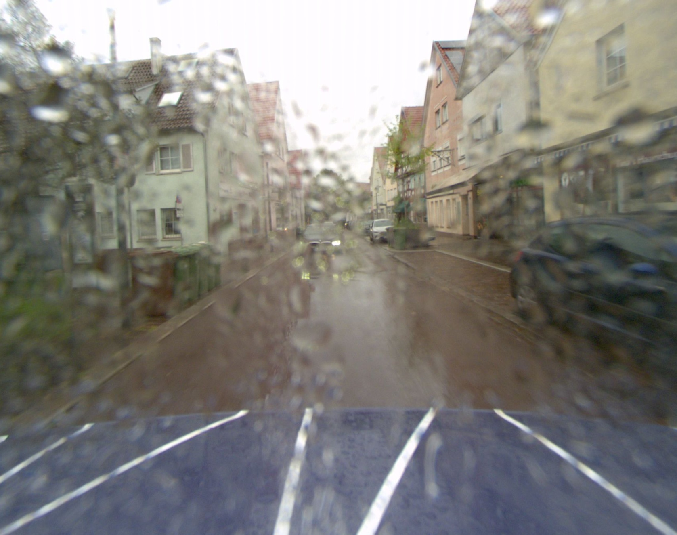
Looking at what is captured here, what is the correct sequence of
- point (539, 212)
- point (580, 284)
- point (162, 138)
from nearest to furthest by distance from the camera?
1. point (580, 284)
2. point (539, 212)
3. point (162, 138)

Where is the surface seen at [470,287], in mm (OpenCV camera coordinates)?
(2981, 414, 8866)

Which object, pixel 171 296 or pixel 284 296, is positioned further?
pixel 284 296

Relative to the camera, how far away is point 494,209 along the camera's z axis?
68.4ft

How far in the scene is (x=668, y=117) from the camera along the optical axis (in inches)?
292

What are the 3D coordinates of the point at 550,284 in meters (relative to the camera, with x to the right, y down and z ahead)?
(2.56, 0.18, 4.77)

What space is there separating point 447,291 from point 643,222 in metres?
5.00

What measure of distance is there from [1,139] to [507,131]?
53.6ft

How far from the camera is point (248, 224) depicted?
71.8 feet

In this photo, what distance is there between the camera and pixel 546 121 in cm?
1226

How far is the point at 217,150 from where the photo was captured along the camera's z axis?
17.1 metres

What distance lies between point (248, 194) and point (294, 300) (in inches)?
608

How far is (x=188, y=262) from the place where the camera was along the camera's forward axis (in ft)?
21.7

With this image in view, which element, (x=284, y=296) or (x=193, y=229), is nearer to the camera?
(x=284, y=296)

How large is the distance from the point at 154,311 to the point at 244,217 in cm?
1645

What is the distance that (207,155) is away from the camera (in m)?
16.2

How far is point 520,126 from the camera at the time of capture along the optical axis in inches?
547

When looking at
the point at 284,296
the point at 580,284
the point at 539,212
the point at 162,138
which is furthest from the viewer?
the point at 162,138

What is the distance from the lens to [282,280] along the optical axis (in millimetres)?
10745

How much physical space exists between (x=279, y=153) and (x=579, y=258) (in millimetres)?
30635

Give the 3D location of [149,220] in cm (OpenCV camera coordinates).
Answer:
(-930, -230, 1713)

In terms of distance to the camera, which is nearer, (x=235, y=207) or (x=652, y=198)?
(x=652, y=198)

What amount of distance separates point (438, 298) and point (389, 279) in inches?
109
